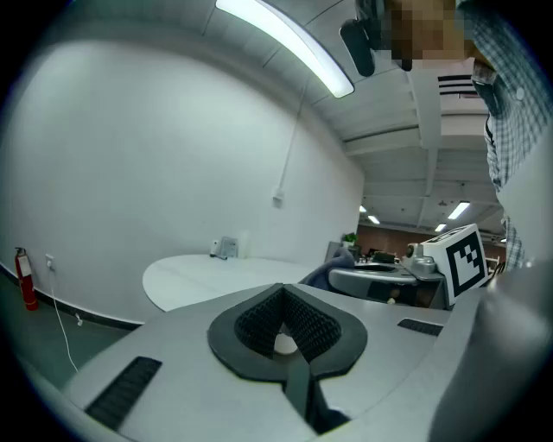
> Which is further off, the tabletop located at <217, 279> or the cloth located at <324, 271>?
The farther one is the tabletop.
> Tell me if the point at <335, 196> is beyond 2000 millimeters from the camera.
No.
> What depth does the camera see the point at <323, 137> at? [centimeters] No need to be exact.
The point at <323, 137> sits about 139 centimeters away.
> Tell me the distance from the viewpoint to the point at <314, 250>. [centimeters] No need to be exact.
Around 153 centimeters.
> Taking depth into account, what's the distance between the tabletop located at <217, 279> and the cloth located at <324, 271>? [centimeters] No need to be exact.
56 centimeters or so.
